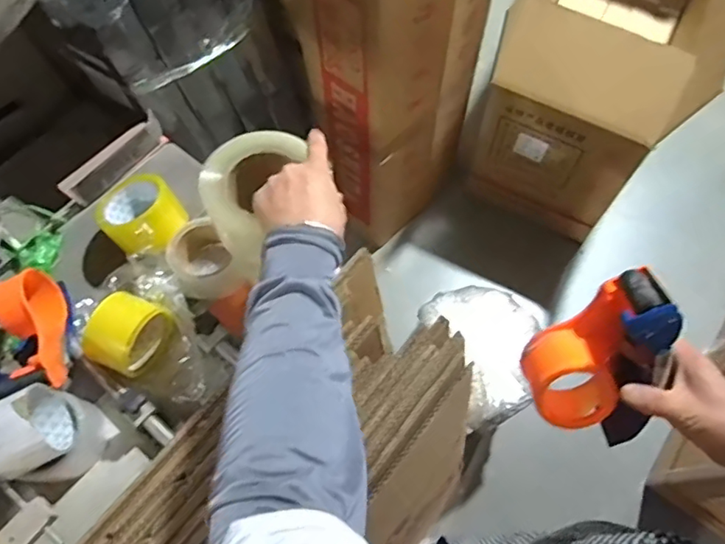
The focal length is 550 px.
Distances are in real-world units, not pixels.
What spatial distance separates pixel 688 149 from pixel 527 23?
92.8 cm

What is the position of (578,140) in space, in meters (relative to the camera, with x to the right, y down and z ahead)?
(0.536, -0.327, 1.331)

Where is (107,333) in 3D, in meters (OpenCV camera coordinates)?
(-0.298, 0.072, 0.665)

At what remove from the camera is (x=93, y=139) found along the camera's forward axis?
3.492 feet

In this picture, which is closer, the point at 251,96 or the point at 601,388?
the point at 601,388

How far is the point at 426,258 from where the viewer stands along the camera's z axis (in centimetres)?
164.9

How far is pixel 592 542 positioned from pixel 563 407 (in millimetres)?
126

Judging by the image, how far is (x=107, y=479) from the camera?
687mm

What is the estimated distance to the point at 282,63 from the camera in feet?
3.639

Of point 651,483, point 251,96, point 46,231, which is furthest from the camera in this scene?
point 651,483

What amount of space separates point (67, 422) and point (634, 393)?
602mm

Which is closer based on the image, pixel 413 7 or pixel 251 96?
pixel 413 7

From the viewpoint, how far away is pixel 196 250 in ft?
2.571

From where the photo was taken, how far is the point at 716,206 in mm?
1814

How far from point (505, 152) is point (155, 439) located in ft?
3.917

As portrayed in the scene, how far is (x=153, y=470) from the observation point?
0.594m

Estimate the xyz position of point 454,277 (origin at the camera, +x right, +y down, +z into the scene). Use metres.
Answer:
(0.273, 0.016, 1.595)

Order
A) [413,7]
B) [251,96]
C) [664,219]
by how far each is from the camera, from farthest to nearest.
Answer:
1. [664,219]
2. [251,96]
3. [413,7]

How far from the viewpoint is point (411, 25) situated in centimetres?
97.2

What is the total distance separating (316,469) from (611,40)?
1254mm

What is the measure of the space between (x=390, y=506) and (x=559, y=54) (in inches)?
41.75

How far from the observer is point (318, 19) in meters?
1.033

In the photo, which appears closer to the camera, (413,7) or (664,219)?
(413,7)
